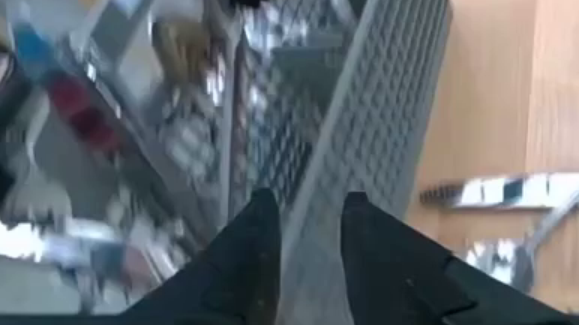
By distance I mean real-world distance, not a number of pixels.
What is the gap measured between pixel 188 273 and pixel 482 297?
0.128 feet

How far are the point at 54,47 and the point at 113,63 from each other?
0.083 feet

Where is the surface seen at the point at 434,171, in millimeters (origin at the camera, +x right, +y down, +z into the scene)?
(96, 6, 329)

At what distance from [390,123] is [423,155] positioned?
73mm

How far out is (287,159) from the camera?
31.4 centimetres

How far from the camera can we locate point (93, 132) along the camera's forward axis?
204mm

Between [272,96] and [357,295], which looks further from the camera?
[272,96]

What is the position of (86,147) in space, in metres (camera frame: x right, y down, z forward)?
(-0.087, -0.006, 0.206)

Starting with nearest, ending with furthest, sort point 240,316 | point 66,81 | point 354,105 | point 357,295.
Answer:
point 240,316
point 357,295
point 66,81
point 354,105

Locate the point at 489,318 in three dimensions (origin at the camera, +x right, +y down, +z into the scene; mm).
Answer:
(23, 18, 58)

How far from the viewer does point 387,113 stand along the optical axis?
0.27m

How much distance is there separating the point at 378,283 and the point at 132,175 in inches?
6.31

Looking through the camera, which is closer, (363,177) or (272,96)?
(363,177)

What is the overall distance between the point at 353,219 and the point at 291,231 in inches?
4.02

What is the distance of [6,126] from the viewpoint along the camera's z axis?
2.35 metres

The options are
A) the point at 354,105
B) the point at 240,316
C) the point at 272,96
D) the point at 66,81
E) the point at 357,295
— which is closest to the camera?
the point at 240,316

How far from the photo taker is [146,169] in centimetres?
21.7

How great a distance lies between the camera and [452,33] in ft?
1.25

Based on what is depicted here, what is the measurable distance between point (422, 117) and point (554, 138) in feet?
0.26

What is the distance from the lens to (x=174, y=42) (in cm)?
23.4

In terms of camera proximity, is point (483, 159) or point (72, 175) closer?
point (72, 175)

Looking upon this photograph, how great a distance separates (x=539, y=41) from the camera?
34.1cm

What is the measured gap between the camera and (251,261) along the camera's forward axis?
0.07 metres
